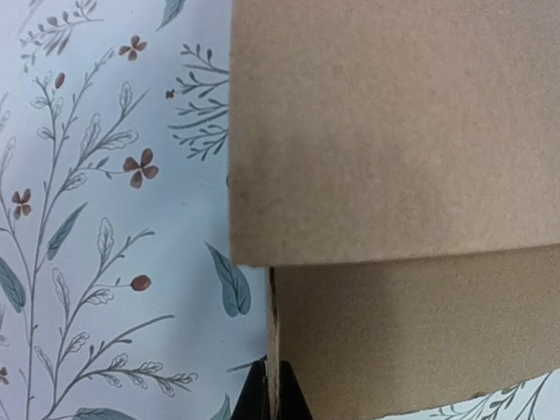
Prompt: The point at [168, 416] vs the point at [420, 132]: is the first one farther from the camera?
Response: yep

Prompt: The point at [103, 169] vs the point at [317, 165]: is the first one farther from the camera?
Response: yep

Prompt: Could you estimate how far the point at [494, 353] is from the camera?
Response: 3.9 in

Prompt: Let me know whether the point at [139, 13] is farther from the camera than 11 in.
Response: nope

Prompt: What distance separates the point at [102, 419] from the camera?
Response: 4.0 in

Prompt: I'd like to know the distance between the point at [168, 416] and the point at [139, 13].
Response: 6.7 in

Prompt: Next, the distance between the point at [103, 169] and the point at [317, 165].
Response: 3.4 in

